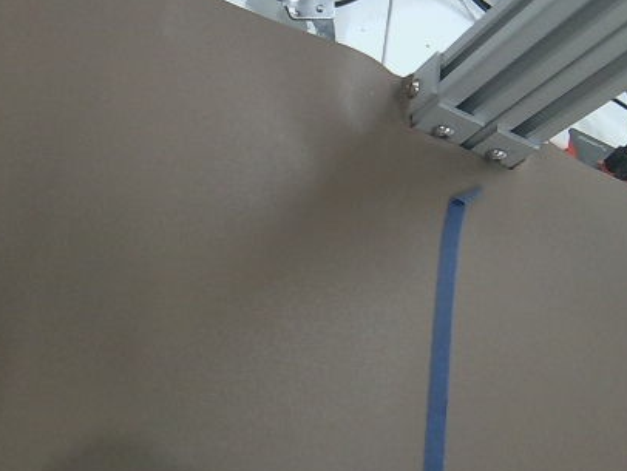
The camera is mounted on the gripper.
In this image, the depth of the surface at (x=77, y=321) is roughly 25 centimetres.
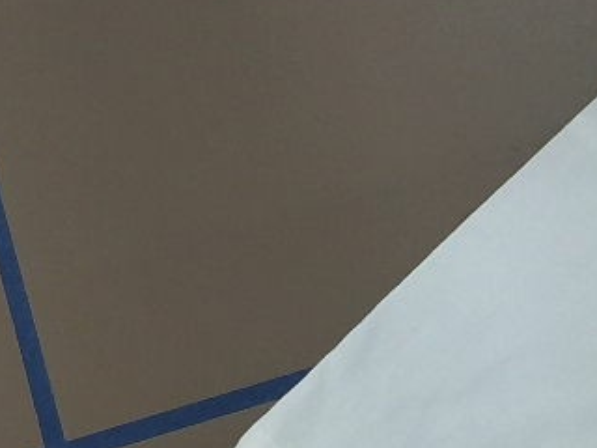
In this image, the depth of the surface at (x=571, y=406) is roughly 41 centimetres.
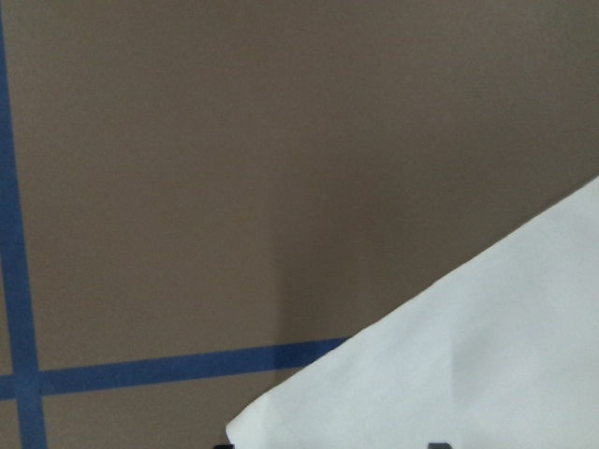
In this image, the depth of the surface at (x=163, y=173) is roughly 17 centimetres.
